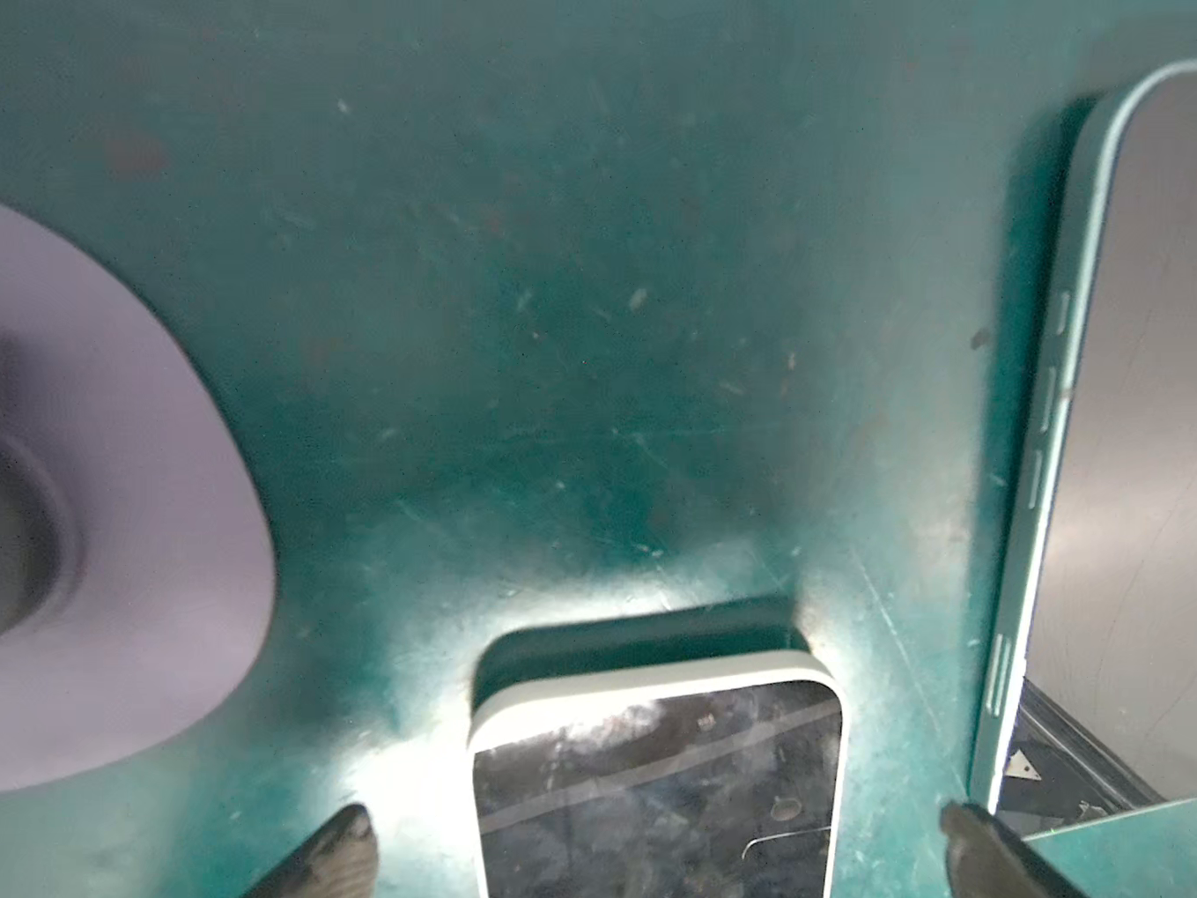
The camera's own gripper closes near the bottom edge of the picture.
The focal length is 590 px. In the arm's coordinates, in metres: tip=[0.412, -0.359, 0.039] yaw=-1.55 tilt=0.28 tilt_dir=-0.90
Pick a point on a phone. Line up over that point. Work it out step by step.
Phone: at (656, 869)
Spot straight below the gripper: (639, 768)
Error right in the picture ~ 0.004 m
Error up in the picture ~ -0.024 m
Picture right, in the arm's axes = (cos(yaw), sin(yaw)) = (cos(-1.55), sin(-1.55)) = (0.021, -1.000)
Picture up, in the arm's axes = (-sin(yaw), cos(yaw)) = (1.000, 0.021)
Move = error right * picture right + error up * picture up = 0.004 * (0.021, -1.000) + (-0.024) * (1.000, 0.021) = (-0.024, -0.005) m
Target = tip + move = (0.412, -0.359) + (-0.024, -0.005) = (0.388, -0.364) m
Length of the move = sqrt((-0.024)**2 + (-0.005)**2) = 0.025 m
Lined up to begin with (within 0.02 m)? 0.025 >= 0.02, so no
